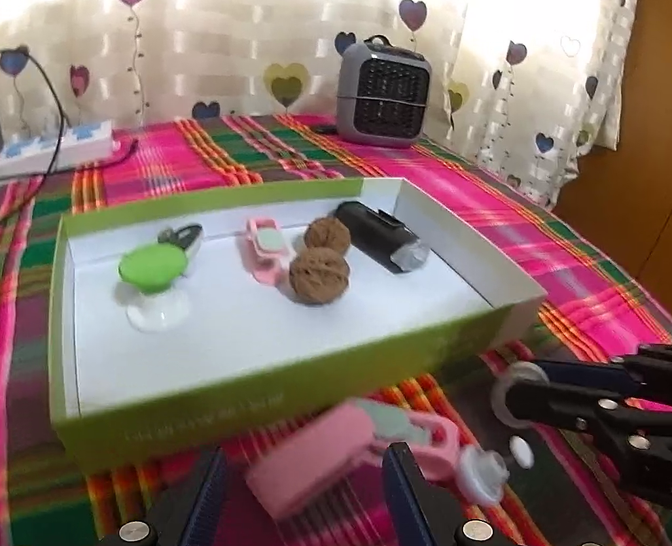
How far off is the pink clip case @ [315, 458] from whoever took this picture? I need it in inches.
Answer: 4.7 inches
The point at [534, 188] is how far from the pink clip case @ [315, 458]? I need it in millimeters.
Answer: 996 millimeters
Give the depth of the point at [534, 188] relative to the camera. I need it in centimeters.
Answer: 92.5 centimeters
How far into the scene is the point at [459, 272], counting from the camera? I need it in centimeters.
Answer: 26.5 centimeters
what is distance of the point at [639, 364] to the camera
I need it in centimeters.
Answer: 14.9 centimeters
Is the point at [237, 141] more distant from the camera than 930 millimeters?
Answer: Nope
